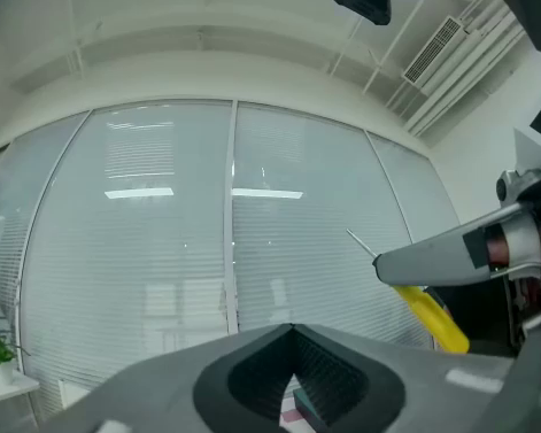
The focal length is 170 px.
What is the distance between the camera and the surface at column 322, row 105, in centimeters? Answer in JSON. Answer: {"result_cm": 131.5}
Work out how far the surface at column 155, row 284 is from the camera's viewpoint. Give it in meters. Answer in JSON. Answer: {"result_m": 0.518}
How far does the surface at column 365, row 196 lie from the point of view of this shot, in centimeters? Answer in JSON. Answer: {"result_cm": 91.2}
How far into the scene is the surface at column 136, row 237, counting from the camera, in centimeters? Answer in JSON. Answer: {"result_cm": 57.5}
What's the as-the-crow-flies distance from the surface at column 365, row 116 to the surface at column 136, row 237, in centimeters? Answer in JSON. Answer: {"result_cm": 196.8}
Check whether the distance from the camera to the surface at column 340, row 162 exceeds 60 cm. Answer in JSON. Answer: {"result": true}
